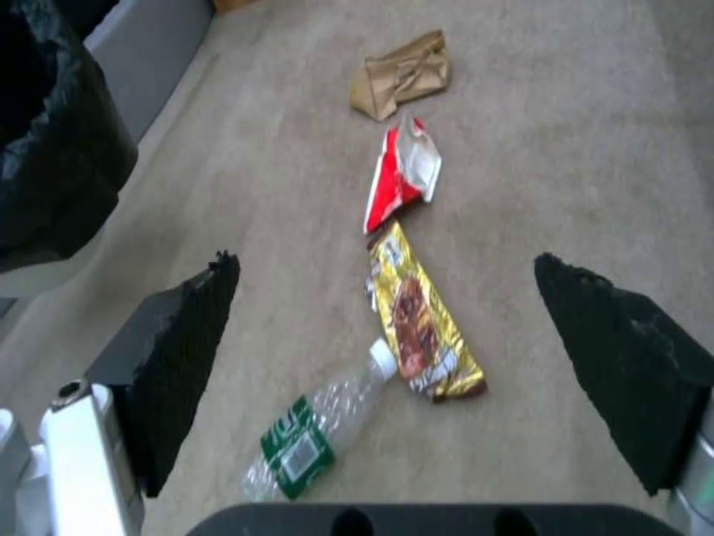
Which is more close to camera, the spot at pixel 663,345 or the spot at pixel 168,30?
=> the spot at pixel 663,345
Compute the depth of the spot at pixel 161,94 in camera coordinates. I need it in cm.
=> 97.2 cm
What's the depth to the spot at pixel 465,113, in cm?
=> 56.1 cm
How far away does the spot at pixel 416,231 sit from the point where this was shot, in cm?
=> 48.4 cm
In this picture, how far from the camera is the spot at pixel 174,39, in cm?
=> 101.1 cm
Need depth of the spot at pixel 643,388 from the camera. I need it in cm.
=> 8.0 cm
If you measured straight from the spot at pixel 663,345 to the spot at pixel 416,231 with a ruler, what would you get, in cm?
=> 41.1 cm
